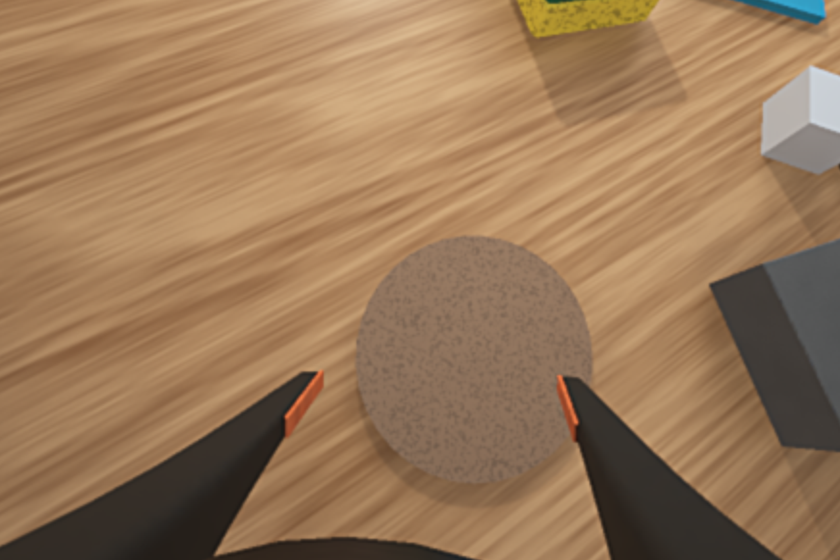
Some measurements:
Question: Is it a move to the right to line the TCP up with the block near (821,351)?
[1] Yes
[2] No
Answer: [1] Yes

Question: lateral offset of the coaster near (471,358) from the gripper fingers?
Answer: 0.7 centimeters to the right

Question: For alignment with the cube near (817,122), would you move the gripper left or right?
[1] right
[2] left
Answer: [1] right

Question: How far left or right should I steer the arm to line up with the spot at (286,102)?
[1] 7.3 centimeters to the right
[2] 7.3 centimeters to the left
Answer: [2] 7.3 centimeters to the left

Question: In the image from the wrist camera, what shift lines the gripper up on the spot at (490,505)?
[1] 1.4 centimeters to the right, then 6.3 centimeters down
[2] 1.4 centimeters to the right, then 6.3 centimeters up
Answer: [1] 1.4 centimeters to the right, then 6.3 centimeters down

